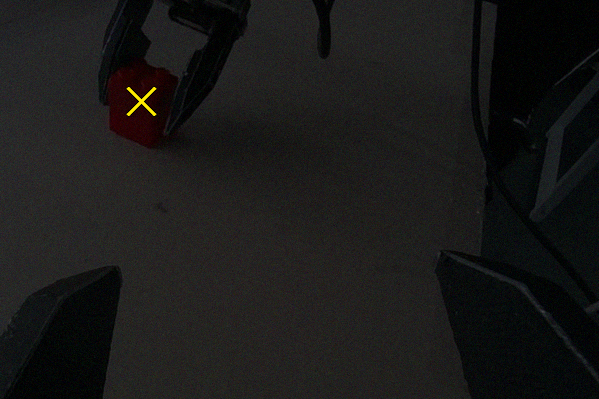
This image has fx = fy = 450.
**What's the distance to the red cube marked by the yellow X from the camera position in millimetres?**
From where the picture was taken, the red cube marked by the yellow X is about 263 mm away.

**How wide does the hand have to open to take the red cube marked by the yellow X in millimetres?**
A gripper closing on the red cube marked by the yellow X needs an opening of about 36 mm.

